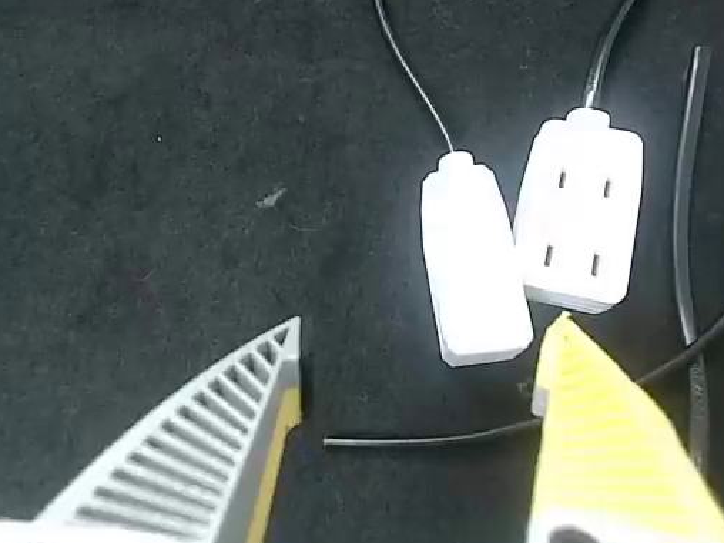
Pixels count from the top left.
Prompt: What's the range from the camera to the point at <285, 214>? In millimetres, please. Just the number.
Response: 187

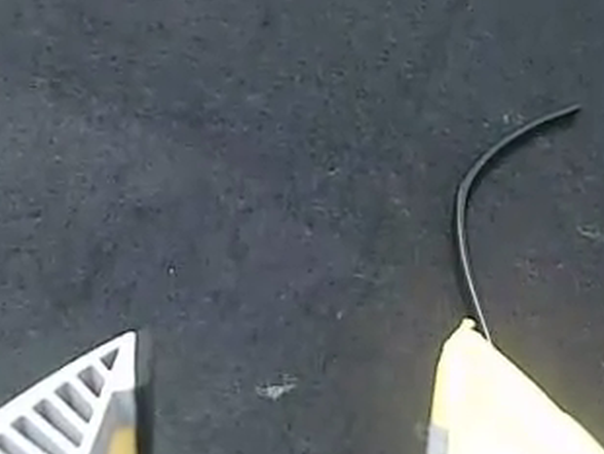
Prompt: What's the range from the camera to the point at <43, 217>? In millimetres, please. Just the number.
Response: 229

